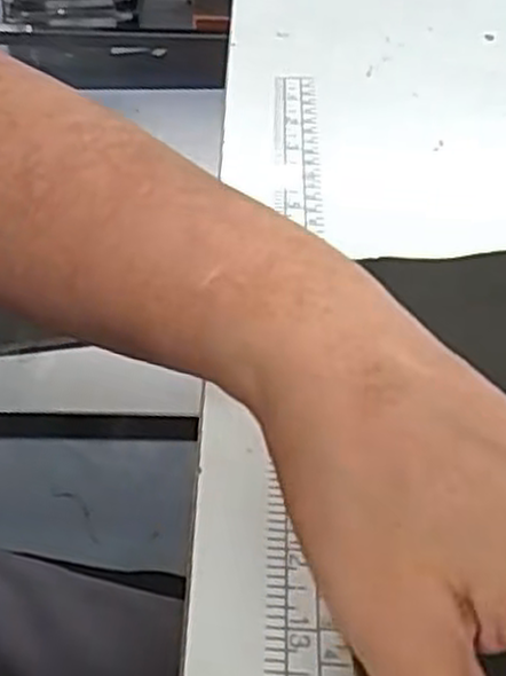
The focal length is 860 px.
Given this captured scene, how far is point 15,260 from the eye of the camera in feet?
0.879

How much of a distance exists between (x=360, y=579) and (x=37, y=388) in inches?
20.23

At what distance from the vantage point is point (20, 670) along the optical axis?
1.364 feet

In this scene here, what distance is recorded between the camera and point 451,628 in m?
0.185

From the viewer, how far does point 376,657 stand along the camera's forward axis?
192 mm

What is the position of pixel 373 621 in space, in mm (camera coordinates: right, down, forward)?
(25, 59, 191)

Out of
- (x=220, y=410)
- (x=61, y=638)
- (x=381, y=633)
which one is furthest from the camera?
(x=61, y=638)

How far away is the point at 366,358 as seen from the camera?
0.662 ft

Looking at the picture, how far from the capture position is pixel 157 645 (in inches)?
17.34

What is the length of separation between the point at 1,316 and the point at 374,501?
56.8cm

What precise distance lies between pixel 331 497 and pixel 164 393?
18.64 inches

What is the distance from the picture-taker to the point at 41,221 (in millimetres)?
256

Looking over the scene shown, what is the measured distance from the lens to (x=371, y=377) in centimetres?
20.0

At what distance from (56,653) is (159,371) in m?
0.271

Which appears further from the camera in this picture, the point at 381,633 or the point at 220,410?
the point at 220,410

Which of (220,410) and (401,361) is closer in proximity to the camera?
(401,361)

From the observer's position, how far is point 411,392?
200mm

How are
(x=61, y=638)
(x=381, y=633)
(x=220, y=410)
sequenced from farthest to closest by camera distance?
(x=61, y=638), (x=220, y=410), (x=381, y=633)

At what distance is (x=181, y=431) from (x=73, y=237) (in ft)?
1.397

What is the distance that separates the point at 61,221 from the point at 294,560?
0.407 feet

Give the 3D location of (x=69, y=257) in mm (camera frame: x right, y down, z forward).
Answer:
(-54, -24, 250)

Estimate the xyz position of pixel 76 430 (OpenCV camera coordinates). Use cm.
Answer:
(-13.6, 7.0, 66.3)
